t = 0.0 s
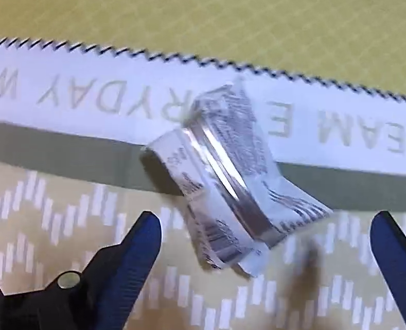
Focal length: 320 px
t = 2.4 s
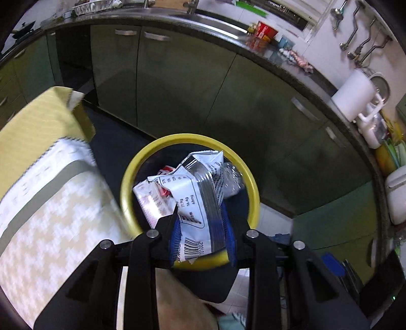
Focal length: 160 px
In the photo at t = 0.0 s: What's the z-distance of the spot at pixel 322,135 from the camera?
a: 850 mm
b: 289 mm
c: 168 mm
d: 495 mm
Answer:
c
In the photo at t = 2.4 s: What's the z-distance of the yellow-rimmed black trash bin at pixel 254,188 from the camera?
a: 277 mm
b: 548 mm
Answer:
a
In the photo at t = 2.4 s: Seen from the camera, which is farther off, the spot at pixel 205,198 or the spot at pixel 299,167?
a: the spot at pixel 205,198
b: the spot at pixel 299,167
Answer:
b
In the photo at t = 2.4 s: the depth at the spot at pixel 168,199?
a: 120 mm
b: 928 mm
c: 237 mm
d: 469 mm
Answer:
c
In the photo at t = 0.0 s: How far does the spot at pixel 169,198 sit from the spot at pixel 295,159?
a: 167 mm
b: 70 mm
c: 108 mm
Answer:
b
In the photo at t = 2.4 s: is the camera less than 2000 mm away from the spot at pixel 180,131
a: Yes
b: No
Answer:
a
